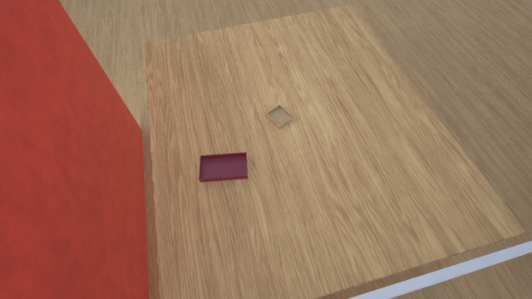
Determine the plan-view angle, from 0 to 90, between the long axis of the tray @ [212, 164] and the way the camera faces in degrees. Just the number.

88

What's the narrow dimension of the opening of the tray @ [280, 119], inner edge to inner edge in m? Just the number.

0.069

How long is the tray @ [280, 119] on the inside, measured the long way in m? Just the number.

0.081

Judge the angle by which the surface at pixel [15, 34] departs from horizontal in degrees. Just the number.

90

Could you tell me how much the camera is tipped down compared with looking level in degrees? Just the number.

57

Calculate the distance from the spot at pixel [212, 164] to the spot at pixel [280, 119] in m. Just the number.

0.325

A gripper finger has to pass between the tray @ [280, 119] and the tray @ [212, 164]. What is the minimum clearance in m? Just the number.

0.169

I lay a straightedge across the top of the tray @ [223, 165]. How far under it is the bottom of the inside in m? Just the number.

0.023

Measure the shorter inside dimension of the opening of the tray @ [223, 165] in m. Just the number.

0.092

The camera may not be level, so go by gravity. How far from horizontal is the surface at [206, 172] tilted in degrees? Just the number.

0

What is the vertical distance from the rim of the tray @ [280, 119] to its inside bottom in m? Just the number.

0.016

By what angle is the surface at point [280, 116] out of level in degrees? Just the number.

1

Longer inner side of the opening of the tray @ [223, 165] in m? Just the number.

0.163

